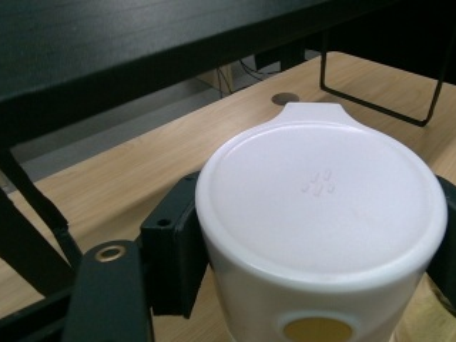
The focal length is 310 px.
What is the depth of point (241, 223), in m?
0.070
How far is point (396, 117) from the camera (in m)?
0.548
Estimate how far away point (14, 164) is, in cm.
26.6
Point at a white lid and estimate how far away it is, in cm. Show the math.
Pixel: (321, 198)
Edges: (223, 145), (422, 266)
Size in the image = sqrt((422 - 223)**2 + (266 - 145)**2) = 233 px
Real size ~ 5.8 cm
Depth = focal length * real size / size in the image = 310 * 5.8 / 233 = 7.7 cm
